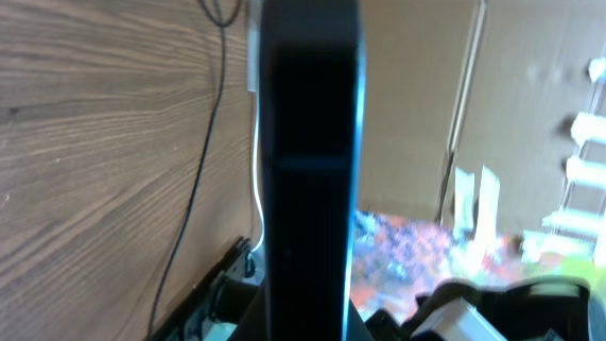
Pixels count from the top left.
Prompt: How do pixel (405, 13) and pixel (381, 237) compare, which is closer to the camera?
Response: I'd say pixel (405, 13).

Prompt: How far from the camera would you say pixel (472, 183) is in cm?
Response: Approximately 94.8 cm.

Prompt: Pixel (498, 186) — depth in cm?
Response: About 93.5 cm from the camera.

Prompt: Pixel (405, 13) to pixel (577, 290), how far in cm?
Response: Close to 80.6 cm.

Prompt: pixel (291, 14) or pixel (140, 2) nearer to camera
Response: Pixel (291, 14) sits closer.

